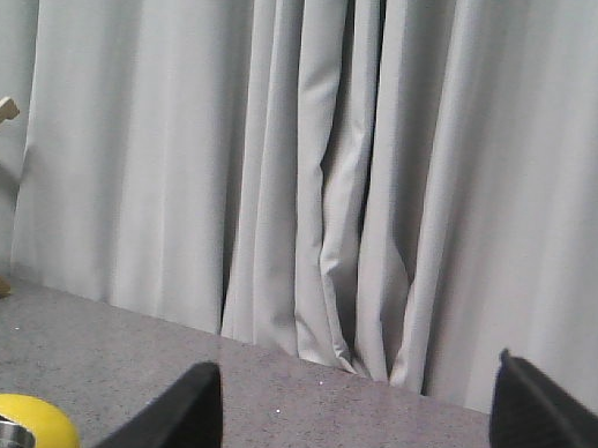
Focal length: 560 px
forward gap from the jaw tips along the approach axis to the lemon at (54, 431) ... 22 centimetres
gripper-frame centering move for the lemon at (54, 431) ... 21 centimetres left / 18 centimetres down
